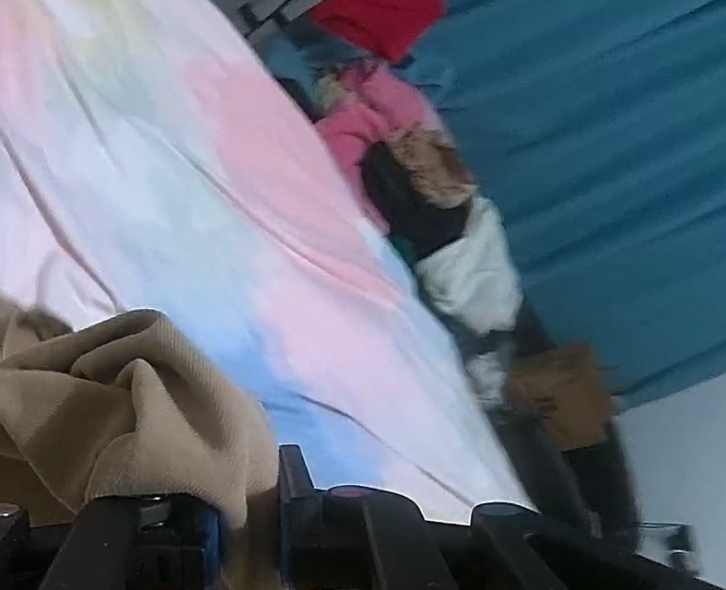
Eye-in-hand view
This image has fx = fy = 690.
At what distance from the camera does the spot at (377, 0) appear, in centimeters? 134.2 cm.
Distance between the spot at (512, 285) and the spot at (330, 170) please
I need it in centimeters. 84.7 cm.
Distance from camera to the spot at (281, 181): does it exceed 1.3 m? No.
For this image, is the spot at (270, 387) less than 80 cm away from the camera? Yes.
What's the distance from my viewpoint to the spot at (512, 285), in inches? 60.5 in.
